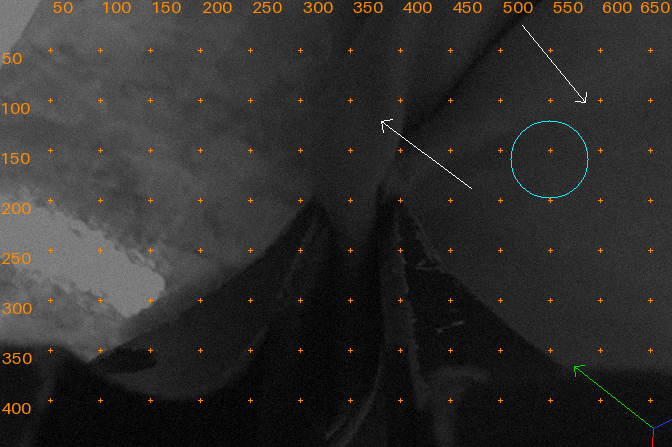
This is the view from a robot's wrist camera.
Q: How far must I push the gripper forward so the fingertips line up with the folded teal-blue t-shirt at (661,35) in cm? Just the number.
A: 2.9
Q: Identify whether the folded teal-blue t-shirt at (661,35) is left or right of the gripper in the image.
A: right
